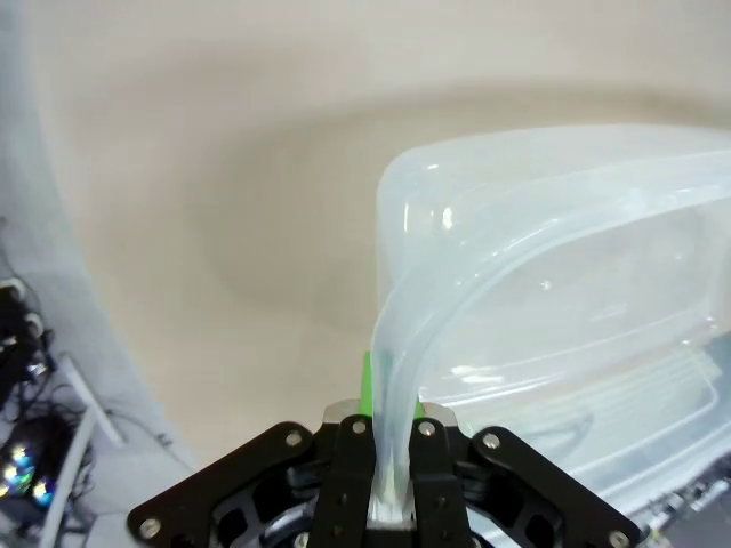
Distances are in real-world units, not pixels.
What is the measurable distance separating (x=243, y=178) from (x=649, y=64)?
0.264 meters

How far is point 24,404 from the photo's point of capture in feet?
4.199

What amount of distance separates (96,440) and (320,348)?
6.030 feet

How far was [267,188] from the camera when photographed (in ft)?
0.698

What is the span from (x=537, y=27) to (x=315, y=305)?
0.210 m

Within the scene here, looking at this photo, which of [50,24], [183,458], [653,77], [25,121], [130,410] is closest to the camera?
[50,24]

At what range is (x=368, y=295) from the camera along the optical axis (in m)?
0.256

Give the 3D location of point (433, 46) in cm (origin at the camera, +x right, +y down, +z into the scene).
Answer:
(3.4, -11.8, 18.5)

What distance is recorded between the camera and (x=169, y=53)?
167 millimetres

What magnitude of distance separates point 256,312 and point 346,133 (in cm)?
12.1

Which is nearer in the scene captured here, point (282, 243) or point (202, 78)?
point (202, 78)

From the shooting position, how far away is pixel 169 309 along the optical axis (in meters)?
0.241

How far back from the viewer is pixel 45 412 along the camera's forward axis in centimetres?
137.2

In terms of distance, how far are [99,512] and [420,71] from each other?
2684 mm

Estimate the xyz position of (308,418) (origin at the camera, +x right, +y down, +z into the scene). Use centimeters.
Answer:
(-4.4, 10.7, 30.6)

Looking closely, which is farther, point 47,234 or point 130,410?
point 130,410

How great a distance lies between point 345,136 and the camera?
0.205 meters

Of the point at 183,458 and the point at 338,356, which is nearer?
the point at 338,356

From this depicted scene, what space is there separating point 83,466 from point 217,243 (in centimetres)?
175.4

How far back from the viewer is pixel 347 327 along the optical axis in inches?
10.46

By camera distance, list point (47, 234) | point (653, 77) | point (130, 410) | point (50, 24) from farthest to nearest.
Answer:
point (130, 410)
point (47, 234)
point (653, 77)
point (50, 24)

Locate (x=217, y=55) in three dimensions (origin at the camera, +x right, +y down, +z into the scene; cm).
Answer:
(-7.2, -10.9, 17.3)

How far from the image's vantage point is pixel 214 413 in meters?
0.291
